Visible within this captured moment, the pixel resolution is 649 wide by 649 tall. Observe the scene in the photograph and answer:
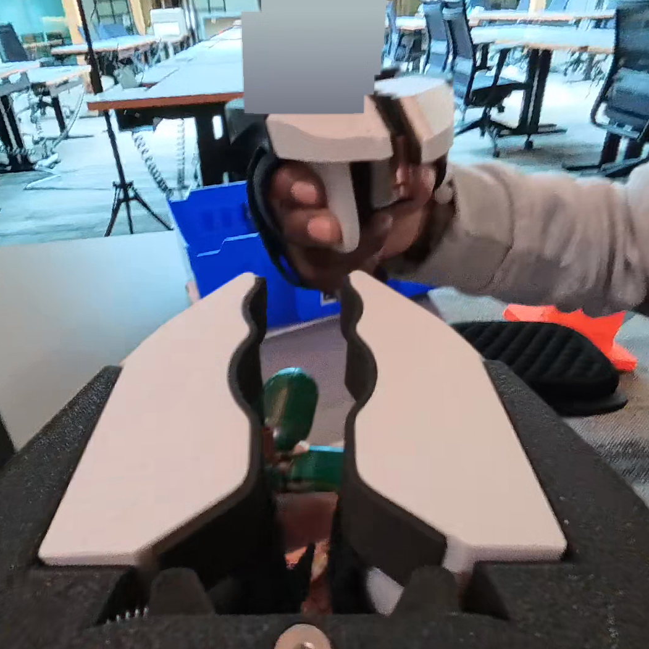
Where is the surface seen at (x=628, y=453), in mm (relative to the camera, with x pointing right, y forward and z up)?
(754, 1291, -317)

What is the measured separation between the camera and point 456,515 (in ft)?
0.23

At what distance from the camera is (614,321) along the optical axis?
1481 millimetres

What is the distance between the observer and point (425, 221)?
0.29 metres

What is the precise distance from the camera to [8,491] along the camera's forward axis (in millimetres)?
70

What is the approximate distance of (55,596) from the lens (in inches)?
2.30

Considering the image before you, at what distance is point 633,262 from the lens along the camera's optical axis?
357 millimetres

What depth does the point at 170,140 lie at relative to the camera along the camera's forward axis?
13.727 feet

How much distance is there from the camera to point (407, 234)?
26.1 cm

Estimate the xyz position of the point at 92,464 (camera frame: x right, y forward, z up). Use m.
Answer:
(-0.035, 0.074, -0.021)

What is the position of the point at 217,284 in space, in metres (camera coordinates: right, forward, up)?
(-0.099, 0.446, 0.038)

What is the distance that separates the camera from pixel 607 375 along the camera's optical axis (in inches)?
19.85
